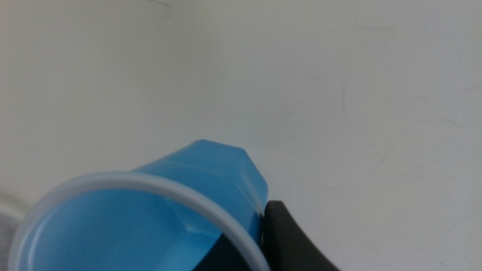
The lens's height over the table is 0.198 meters.
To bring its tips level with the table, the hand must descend 0.085 meters.
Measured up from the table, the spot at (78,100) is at 0.000 meters.
